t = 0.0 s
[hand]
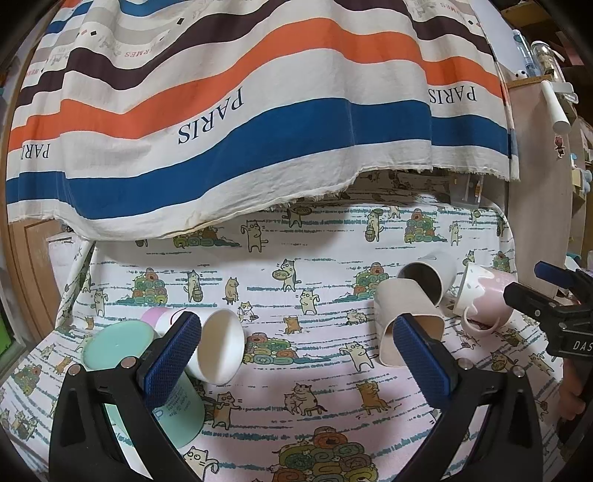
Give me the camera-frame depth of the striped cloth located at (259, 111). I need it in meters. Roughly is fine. About 0.22 metres.
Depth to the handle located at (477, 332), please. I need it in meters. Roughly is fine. Around 0.21 metres.
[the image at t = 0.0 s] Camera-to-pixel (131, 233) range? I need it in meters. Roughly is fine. I'd say 0.25 metres.
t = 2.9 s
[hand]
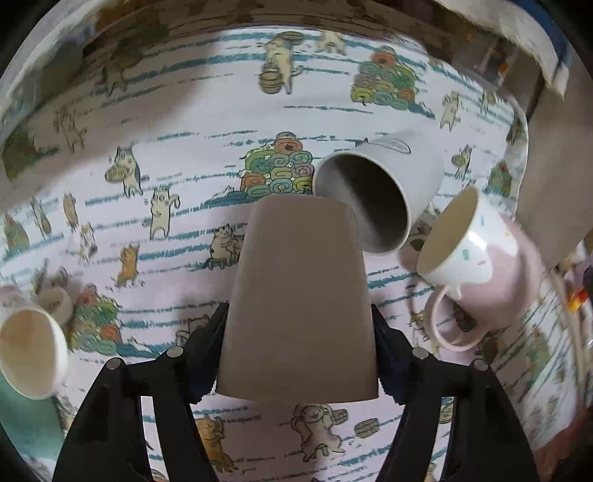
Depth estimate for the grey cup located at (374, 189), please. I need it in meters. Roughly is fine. Maybe 0.21 metres.
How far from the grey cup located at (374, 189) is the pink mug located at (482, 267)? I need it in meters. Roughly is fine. I get 0.13 metres.
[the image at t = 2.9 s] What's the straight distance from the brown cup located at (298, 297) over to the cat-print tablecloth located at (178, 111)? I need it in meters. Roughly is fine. I get 0.17 metres.
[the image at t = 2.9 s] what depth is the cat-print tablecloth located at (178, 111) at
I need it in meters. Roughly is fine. Its depth is about 0.14 metres.
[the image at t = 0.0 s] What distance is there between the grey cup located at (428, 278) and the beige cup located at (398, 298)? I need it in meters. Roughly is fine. approx 0.18 metres
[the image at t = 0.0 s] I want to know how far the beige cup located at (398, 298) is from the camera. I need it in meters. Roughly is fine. 0.23 metres, roughly.
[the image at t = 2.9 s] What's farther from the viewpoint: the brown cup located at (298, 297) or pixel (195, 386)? Probably the brown cup located at (298, 297).
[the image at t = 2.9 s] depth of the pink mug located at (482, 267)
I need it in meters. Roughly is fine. Its depth is about 0.10 metres.
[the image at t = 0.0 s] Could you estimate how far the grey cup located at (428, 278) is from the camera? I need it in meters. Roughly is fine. Maybe 0.36 metres.
